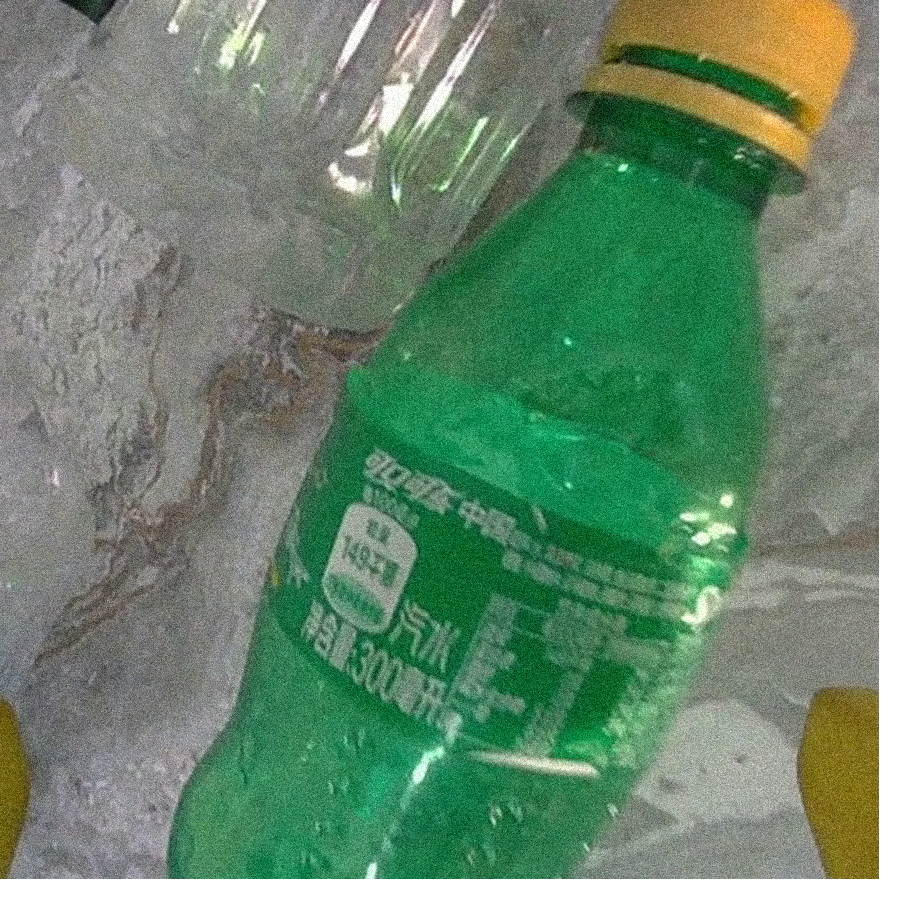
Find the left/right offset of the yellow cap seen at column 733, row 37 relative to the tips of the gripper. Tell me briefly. About 37 millimetres right.
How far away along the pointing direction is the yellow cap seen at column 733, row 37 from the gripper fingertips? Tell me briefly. Around 40 millimetres forward.
